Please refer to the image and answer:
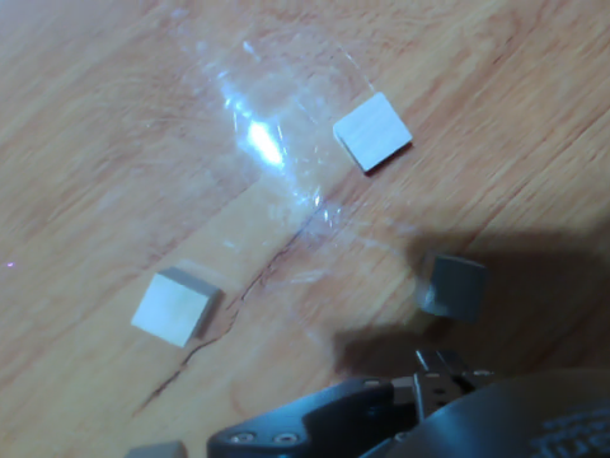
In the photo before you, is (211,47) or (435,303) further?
(211,47)

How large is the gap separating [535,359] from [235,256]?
7.17 inches

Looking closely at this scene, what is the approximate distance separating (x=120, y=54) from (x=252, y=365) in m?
0.188

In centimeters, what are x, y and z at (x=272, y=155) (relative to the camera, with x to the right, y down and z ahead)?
(-1.8, -4.1, 32.3)

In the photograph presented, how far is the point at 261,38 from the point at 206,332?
16.7 cm

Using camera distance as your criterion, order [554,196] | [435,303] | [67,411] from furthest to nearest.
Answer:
1. [67,411]
2. [554,196]
3. [435,303]

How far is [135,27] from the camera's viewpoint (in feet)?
1.053

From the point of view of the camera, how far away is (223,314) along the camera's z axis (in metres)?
0.331

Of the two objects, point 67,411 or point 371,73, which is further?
point 67,411

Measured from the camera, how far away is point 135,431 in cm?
33.7

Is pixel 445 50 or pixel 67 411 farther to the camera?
pixel 67 411

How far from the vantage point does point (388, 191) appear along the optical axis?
321 mm

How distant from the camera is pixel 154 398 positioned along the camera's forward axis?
33.6cm

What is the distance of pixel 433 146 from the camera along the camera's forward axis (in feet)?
1.044

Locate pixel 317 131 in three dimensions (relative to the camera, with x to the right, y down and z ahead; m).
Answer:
(0.007, -0.054, 0.321)

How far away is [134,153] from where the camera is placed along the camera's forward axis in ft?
1.072

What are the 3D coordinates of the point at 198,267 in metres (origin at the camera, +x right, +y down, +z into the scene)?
(-0.060, 0.022, 0.330)

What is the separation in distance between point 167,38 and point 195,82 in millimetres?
27

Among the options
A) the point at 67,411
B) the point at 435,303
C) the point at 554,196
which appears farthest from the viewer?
the point at 67,411

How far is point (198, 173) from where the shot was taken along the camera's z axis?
12.84 inches

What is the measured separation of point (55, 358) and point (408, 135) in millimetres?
233

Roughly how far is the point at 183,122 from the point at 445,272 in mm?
165

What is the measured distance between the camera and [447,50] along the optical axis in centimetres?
31.4
